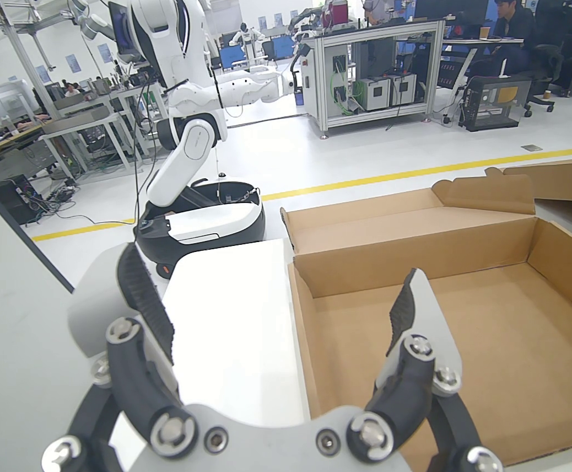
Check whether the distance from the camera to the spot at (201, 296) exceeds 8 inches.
Yes

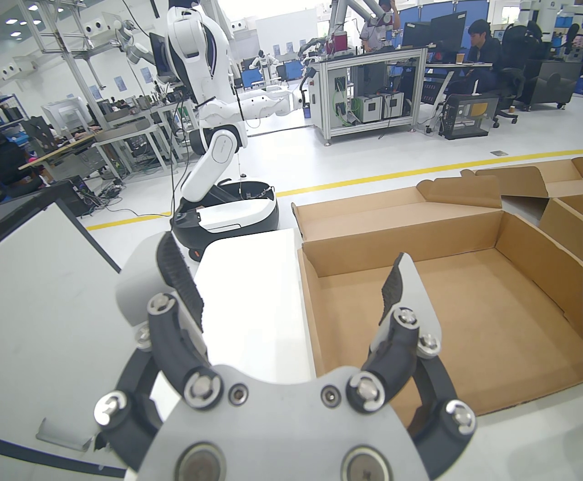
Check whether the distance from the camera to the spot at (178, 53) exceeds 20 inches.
Yes

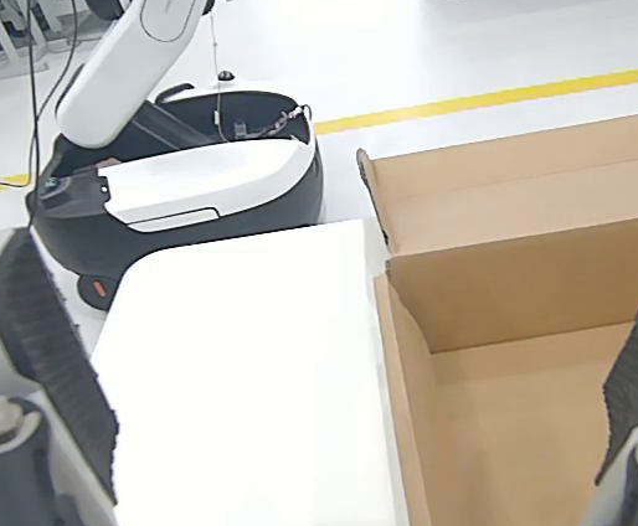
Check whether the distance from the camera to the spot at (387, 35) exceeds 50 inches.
Yes

